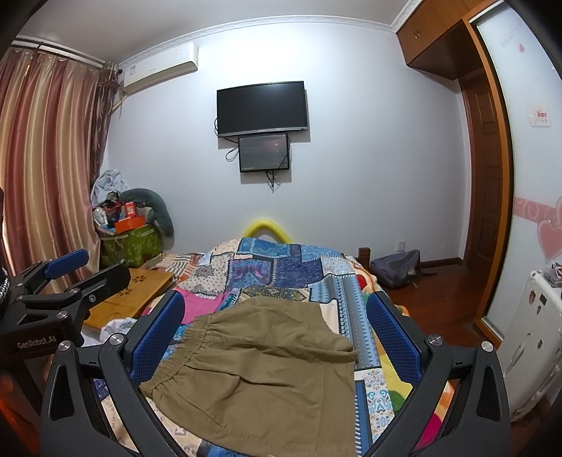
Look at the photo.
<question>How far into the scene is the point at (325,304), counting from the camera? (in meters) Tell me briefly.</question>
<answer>That's 0.63m.</answer>
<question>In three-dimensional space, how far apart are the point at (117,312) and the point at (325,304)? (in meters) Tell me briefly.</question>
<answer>Approximately 0.78m.</answer>
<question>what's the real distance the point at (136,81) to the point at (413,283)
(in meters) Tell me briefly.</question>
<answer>Straight line: 3.23m.</answer>
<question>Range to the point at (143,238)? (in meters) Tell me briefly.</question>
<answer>It's 1.60m away.</answer>
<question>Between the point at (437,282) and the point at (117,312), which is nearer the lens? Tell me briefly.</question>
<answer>The point at (117,312), it seems.</answer>
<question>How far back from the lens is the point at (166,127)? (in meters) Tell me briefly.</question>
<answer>1.67m, roughly.</answer>
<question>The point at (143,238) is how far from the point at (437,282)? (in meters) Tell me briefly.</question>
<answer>About 2.65m, straight-line.</answer>
